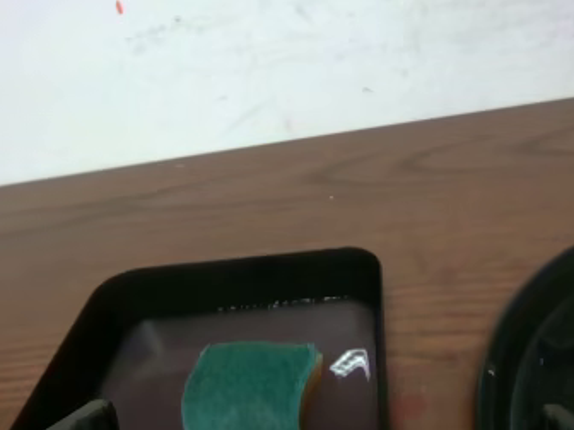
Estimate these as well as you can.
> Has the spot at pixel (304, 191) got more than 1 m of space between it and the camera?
no
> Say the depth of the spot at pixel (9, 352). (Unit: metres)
0.399
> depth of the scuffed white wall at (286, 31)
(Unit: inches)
21.7
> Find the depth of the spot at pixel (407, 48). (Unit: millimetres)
551
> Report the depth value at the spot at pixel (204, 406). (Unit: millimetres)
278
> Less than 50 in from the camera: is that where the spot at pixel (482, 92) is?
yes
